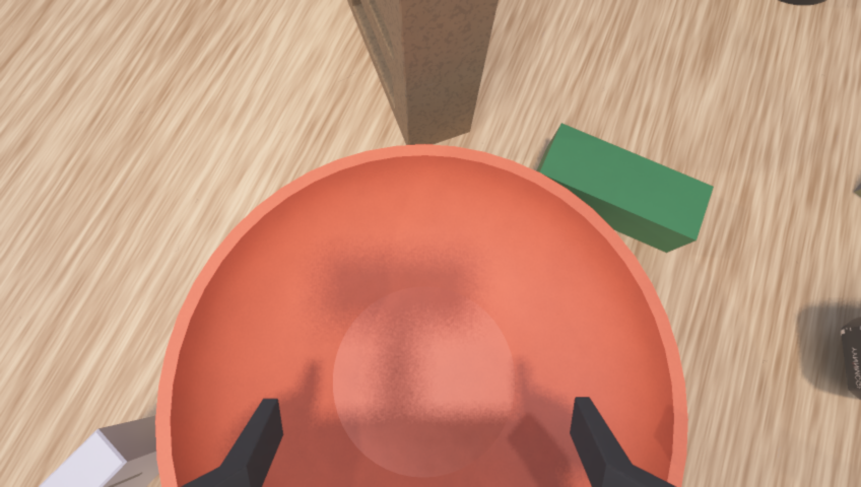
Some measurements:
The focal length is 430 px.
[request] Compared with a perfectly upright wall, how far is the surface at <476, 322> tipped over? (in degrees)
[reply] 90
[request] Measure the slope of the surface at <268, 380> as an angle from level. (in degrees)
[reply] 38
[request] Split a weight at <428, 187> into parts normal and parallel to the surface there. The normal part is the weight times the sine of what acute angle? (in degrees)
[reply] 33
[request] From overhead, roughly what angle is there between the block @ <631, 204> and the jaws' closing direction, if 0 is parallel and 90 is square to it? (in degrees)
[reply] 25
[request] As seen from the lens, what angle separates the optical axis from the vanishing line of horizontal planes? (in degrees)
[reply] 75
